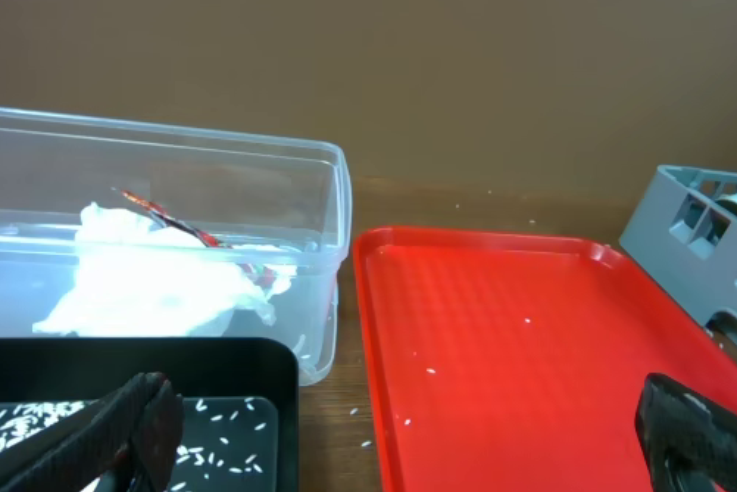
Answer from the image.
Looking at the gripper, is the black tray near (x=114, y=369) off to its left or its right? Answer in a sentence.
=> Relative to the end effector, the black tray near (x=114, y=369) falls on the left.
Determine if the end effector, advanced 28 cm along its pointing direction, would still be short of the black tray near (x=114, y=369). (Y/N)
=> N
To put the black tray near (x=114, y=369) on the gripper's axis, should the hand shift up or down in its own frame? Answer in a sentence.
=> In gripper coordinates, the vertical direction toward the black tray near (x=114, y=369) is down.
